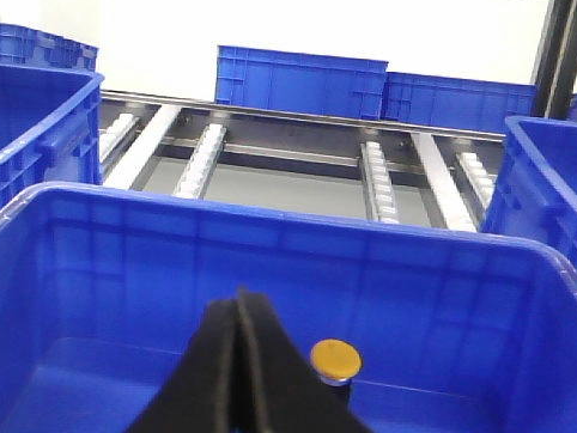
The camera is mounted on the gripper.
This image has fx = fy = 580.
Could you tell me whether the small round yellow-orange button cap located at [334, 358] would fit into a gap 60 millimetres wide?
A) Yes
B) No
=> A) Yes
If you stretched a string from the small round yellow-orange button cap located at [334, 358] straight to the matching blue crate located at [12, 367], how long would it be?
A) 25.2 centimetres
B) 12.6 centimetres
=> A) 25.2 centimetres
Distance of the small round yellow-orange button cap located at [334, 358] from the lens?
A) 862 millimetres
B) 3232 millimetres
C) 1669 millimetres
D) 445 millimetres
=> D) 445 millimetres
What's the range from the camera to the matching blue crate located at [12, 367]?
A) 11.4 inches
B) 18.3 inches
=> B) 18.3 inches
